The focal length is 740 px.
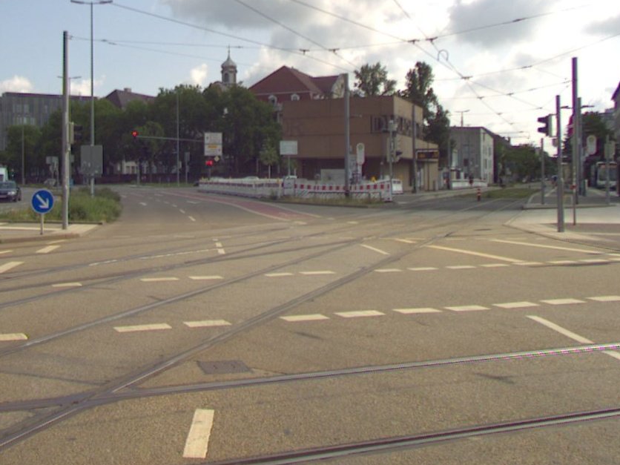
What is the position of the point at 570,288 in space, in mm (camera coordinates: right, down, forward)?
(3556, 722, 11396)

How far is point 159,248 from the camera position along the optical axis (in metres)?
16.4

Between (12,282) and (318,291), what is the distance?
173 inches

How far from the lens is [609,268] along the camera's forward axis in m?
14.2

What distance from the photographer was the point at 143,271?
12248 millimetres

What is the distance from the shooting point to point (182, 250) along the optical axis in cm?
1614

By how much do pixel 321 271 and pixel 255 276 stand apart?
1599 millimetres

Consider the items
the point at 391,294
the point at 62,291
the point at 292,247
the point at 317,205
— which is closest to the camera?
the point at 62,291

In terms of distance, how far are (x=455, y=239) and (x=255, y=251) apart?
6557mm

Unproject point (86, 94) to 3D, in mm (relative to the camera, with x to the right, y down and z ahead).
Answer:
(-8510, -5114, 27115)

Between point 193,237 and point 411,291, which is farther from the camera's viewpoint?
point 193,237

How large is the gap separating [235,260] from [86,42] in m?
16.5

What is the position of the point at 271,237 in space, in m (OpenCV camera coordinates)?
(-1.09, 0.14, 20.36)

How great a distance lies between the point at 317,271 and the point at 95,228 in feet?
43.7

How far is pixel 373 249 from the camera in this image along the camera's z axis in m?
17.2

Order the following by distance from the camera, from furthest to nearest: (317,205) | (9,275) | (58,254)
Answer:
(317,205), (58,254), (9,275)

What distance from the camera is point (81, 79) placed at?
1057 inches

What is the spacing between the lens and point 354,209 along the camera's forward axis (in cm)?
3978

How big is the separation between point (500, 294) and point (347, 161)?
50.0m

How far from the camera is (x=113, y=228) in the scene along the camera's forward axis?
2402 cm

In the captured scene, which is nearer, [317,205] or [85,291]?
[85,291]

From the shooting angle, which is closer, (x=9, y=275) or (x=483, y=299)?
(x=483, y=299)

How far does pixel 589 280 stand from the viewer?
40.2ft
